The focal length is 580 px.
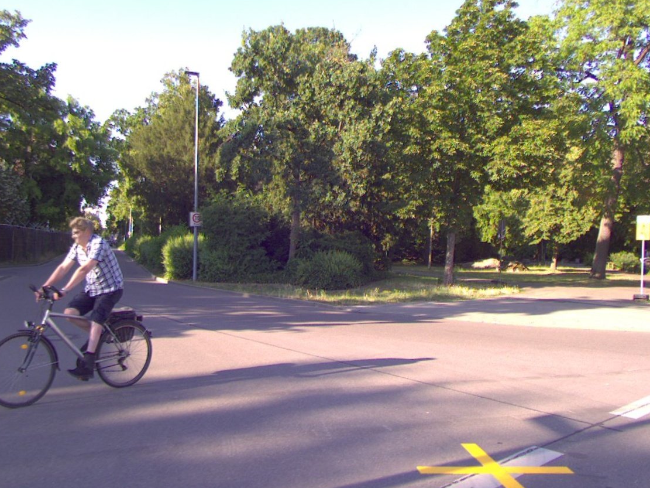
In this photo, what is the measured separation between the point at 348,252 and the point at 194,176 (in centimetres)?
1576

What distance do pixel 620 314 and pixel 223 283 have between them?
43.2 feet

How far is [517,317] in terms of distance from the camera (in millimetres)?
14448

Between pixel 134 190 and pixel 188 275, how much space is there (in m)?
14.8

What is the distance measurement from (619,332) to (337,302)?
7259mm

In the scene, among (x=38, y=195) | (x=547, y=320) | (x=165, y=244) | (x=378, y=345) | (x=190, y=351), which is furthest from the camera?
(x=38, y=195)

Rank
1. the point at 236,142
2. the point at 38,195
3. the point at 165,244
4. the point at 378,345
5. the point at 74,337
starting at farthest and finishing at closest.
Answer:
1. the point at 38,195
2. the point at 165,244
3. the point at 236,142
4. the point at 378,345
5. the point at 74,337

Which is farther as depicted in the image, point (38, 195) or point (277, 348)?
point (38, 195)

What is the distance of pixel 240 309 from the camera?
1414 centimetres

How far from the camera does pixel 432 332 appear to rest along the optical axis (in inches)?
439

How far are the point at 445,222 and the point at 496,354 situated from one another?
16350mm

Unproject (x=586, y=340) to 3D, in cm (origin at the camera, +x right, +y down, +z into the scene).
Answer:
(466, 167, 1088)

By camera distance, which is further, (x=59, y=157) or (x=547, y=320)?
(x=59, y=157)

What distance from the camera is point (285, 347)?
8818 mm

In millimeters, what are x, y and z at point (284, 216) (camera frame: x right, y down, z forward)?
(-1881, -1175, 25934)

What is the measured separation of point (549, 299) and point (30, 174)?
49.8 m

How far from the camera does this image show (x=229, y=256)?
930 inches

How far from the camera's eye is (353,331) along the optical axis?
1102 cm

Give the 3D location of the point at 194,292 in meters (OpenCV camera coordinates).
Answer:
(-4.49, 1.58, 19.59)

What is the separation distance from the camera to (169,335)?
961 centimetres

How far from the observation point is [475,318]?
14.3m

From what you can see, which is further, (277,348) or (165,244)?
(165,244)

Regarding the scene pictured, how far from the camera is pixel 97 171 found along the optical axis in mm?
60133
